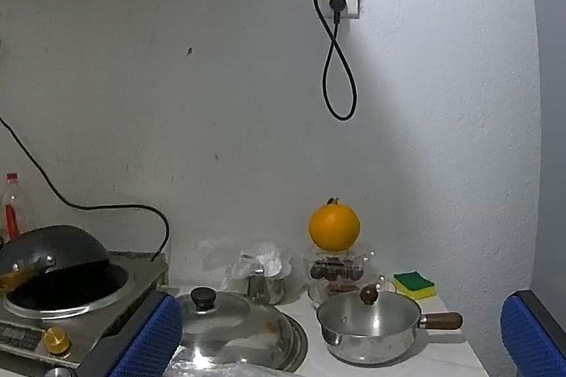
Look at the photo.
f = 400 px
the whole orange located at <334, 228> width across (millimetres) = 91
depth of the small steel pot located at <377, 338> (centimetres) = 55.1
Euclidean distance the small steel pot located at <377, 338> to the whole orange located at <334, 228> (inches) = 9.0
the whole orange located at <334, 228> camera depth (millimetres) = 721
